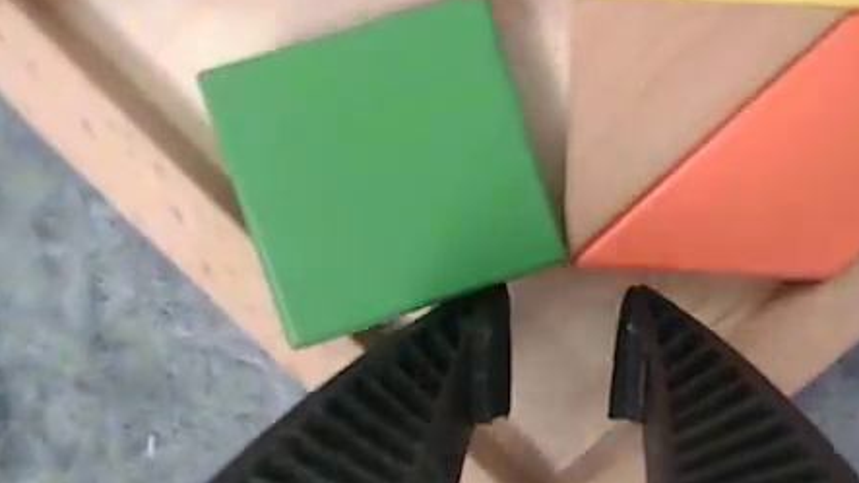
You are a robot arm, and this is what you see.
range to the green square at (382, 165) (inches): 4.7
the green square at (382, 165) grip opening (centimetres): 4.0
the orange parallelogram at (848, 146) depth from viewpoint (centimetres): 12.4
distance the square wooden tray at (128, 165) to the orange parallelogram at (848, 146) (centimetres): 10.1
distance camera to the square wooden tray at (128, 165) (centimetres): 12.5
